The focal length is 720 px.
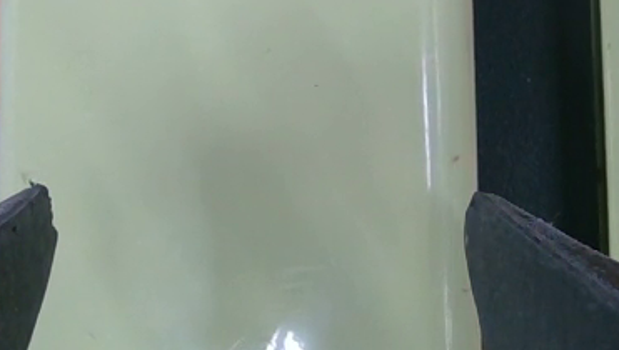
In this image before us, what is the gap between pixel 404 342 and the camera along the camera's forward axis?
7.46 inches

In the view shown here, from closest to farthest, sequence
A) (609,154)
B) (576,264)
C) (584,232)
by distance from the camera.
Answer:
(576,264) → (609,154) → (584,232)

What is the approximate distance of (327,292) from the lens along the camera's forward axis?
0.634ft

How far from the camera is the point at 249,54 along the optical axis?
198 mm

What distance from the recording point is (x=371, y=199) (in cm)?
19.1

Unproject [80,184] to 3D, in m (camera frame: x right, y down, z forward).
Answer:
(-0.068, 0.003, 0.211)

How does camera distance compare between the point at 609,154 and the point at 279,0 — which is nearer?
the point at 279,0

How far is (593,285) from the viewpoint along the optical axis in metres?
0.098

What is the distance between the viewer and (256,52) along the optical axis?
19.8 centimetres

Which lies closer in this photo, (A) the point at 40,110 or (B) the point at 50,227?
(B) the point at 50,227

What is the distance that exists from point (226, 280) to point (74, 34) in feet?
0.285

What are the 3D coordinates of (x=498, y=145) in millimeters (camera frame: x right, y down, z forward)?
(88, -14, 345)

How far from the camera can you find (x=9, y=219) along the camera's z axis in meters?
0.120

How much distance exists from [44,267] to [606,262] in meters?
0.101

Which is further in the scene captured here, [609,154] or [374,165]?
[609,154]

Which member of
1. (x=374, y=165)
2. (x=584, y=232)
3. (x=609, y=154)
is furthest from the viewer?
(x=584, y=232)

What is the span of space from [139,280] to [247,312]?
0.110 ft

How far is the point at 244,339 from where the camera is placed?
198 mm

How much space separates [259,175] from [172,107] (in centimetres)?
3.3

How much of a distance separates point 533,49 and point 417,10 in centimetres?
17.3

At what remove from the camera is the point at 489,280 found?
5.41 inches

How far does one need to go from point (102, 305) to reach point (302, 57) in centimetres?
9.2

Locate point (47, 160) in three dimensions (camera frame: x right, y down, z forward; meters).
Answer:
(-0.079, -0.004, 0.214)
